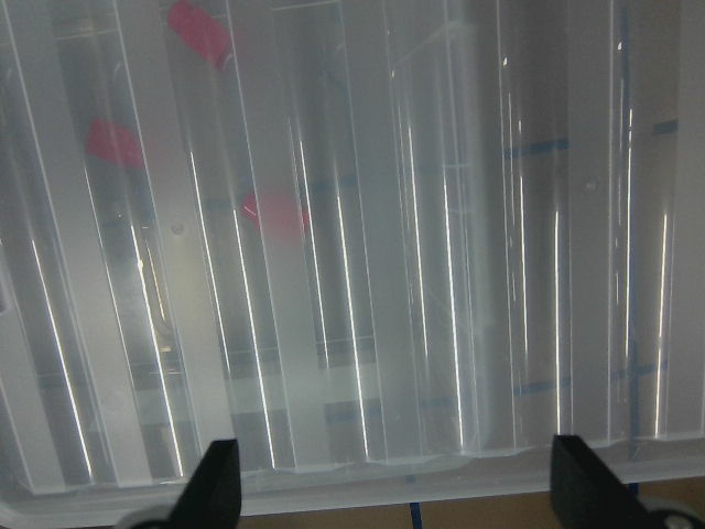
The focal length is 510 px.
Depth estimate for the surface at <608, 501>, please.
0.112 m
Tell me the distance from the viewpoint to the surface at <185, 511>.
0.110 m
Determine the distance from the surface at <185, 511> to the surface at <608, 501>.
0.093 m
